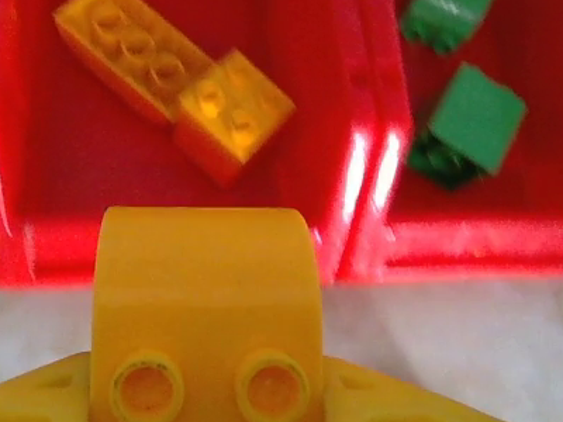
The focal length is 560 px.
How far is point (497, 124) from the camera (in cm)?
22.5
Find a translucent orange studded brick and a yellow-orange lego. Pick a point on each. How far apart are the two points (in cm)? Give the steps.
Translucent orange studded brick: pixel (145, 59), depth: about 22.2 cm
Yellow-orange lego: pixel (232, 109), depth: about 20.2 cm
Difference across the image: about 4.1 cm
Depth difference = 22.2 - 20.2 = 2.0 cm
Straight-line distance = sqrt(difference across the image^2 + depth difference^2) = sqrt(4.1^2 + 2.0^2) = 4.6 cm
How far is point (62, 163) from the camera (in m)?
0.227
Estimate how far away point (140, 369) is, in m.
0.071
